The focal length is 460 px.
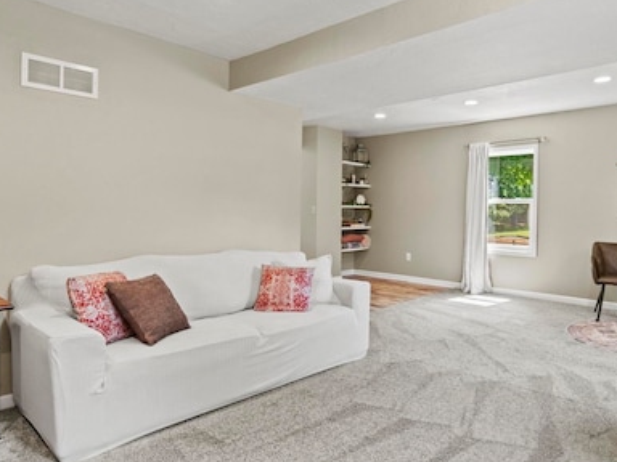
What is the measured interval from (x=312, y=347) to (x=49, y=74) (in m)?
2.45

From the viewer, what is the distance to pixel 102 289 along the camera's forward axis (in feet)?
9.42

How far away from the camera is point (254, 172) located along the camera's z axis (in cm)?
423

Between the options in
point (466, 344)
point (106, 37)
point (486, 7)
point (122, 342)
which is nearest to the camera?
point (486, 7)

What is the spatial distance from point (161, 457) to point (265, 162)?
2.61 m

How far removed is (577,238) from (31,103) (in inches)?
221

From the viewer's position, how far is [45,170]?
3.17 metres

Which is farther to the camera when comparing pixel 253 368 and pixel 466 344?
pixel 466 344

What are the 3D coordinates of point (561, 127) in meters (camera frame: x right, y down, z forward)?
(3.24, -1.32, 5.46)

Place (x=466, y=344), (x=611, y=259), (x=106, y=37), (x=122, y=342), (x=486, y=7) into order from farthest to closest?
(x=611, y=259) → (x=466, y=344) → (x=106, y=37) → (x=122, y=342) → (x=486, y=7)

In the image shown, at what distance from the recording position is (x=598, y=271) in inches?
185

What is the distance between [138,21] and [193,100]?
707 millimetres

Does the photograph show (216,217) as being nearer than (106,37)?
No

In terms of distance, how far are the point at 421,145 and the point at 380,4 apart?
15.1ft

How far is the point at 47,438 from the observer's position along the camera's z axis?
97.6 inches

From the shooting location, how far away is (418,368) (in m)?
3.40

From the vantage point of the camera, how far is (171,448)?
2428 millimetres

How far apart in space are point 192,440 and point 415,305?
11.9ft

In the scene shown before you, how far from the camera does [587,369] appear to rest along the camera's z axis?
322 centimetres

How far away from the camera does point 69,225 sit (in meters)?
3.27

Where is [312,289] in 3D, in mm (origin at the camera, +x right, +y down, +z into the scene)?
(54, 447, 3654)

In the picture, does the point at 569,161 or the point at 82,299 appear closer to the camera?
the point at 82,299

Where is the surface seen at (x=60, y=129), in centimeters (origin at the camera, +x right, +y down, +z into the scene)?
(-157, -67, 321)
